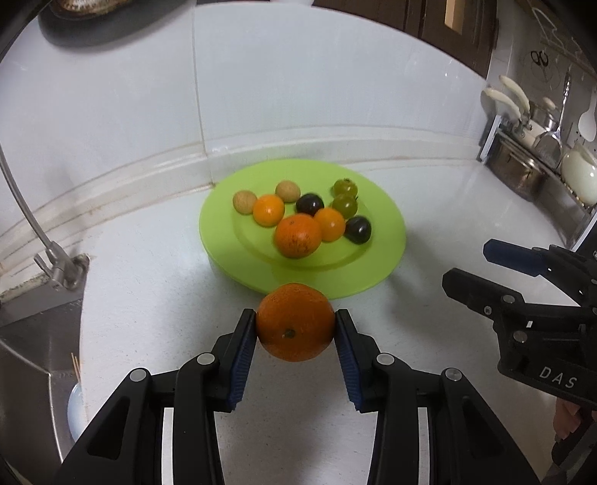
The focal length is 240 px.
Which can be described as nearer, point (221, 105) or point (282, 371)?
point (282, 371)

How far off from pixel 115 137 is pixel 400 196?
38.9 cm

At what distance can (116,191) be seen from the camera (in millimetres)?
233

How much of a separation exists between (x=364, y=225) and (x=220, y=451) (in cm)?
22.6

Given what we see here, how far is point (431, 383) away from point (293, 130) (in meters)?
0.33

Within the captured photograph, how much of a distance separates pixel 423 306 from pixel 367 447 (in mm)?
134

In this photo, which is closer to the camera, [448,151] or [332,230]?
[332,230]

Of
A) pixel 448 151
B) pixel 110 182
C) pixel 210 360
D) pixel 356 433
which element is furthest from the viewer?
pixel 448 151

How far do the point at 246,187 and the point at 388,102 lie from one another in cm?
27.6

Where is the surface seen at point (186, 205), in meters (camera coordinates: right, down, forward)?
(-0.141, -0.047, 0.270)

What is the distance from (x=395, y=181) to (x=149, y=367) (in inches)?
15.36

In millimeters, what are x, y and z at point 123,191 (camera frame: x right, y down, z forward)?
(-226, -71, 239)

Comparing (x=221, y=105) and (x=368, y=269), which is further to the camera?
(x=221, y=105)

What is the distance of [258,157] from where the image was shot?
30.0 centimetres

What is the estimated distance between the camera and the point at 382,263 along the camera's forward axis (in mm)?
203

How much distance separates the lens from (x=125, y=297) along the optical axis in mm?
175

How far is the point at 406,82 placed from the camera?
300mm

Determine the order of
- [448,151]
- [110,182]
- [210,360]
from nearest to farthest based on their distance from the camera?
[210,360], [110,182], [448,151]

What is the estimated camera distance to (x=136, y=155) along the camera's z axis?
230mm

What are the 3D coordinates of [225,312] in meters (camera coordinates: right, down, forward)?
(-0.059, 0.056, 0.178)

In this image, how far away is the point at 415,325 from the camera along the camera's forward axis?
178 mm

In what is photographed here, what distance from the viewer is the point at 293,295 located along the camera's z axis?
4.12 inches

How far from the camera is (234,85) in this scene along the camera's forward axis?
22.8 centimetres
